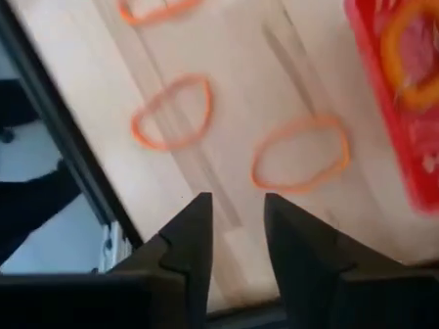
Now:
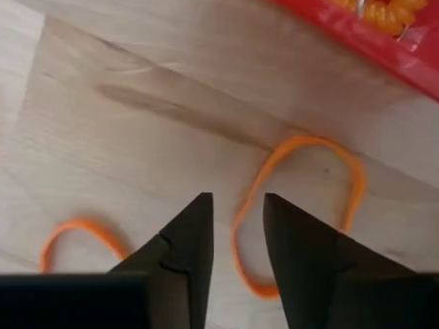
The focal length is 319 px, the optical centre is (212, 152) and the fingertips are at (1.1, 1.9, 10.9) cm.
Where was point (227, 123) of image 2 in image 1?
[308, 95]
